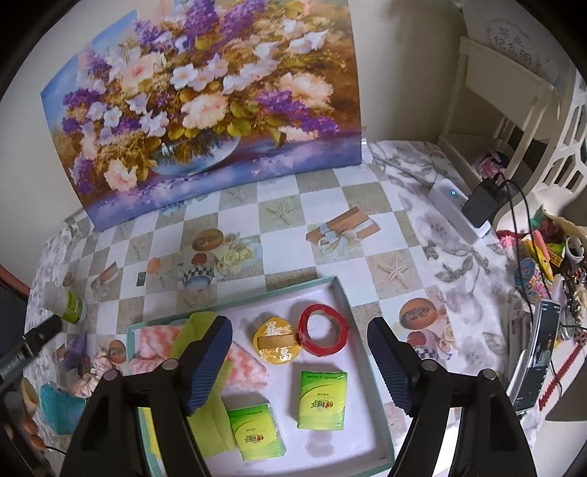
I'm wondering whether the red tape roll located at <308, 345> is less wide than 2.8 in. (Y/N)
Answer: Y
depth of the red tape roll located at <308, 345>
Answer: 8.5 in
